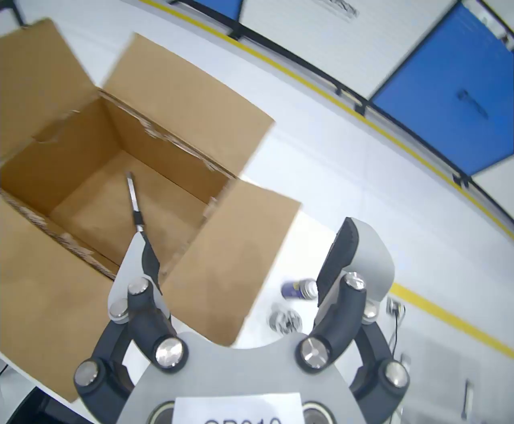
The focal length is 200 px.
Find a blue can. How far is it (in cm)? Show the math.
Pixel: (297, 288)
Edges: (298, 280), (300, 299)
Span in pixels = √((300 − 298)² + (299 − 280)²) = 19 px
Real span ≈ 3.7 cm
Depth = focal length × real span ÷ span in pixels = 200 × 3.7 ÷ 19 = 38.9 cm
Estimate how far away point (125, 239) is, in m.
0.398
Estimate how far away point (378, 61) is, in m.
1.576
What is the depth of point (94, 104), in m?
0.334
